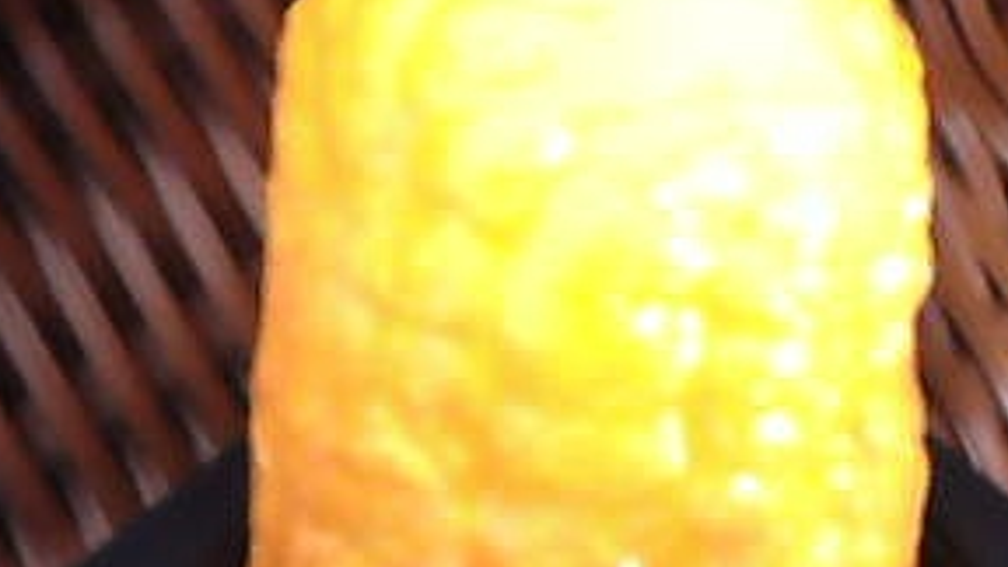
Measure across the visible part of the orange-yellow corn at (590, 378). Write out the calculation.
Real size ~ 3.7 cm
Endpoints: (253, 369), (918, 387)
Size in pixels = sqrt((918 - 253)**2 + (387 - 369)**2) = 665 px
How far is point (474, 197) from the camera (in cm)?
8.1
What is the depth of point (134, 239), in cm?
13.9
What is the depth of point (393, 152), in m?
0.08
